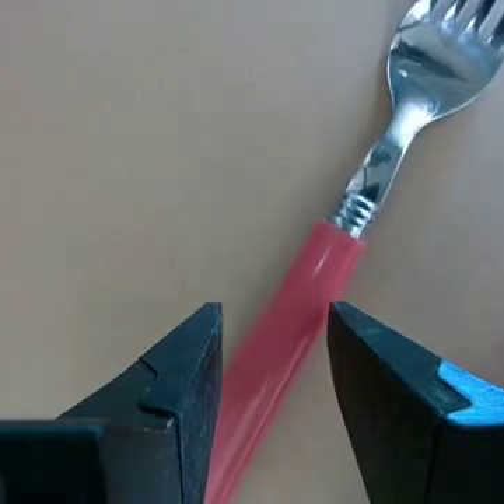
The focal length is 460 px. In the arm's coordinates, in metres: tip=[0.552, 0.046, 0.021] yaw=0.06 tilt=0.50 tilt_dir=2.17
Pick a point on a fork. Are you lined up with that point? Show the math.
Fork: at (359, 223)
Where the gripper would land: (291, 325)
Offset right in the image ~ 0.017 m
Offset up in the image ~ 0.027 m
Image right, in the arm's axes = (cos(yaw), sin(yaw)) = (cos(0.06), sin(0.06)) = (0.998, 0.060)
Image up, in the arm's axes = (-sin(yaw), cos(yaw)) = (-0.060, 0.998)
Move = offset right * image right + offset up * image up = 0.017 * (0.998, 0.060) + 0.027 * (-0.060, 0.998) = (0.015, 0.028) m
Target = tip + move = (0.552, 0.046) + (0.015, 0.028) = (0.567, 0.074) m
Distance to move = sqrt(0.015**2 + 0.028**2) = 0.032 m
Lined up (within 0.02 m)? 0.032 >= 0.02, so no
